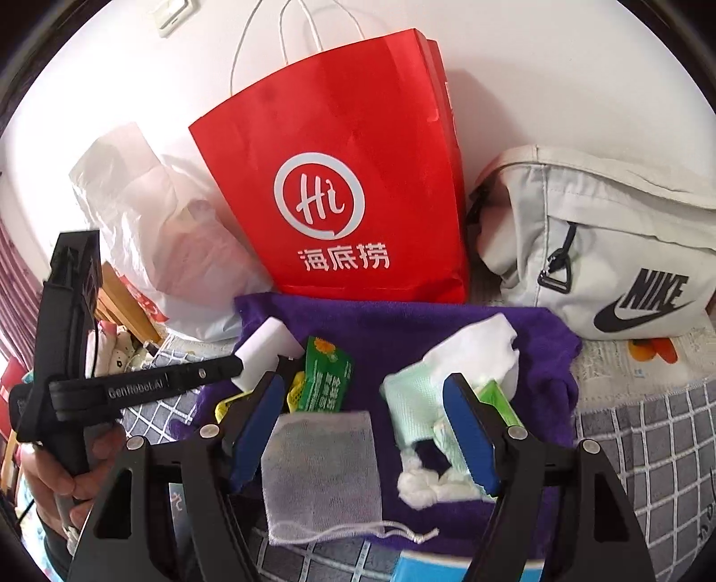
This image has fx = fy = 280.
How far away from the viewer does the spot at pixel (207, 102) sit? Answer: 269 mm
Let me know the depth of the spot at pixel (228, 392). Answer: 266 mm
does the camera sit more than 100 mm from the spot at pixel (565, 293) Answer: yep
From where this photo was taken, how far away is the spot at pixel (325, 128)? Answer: 175 mm
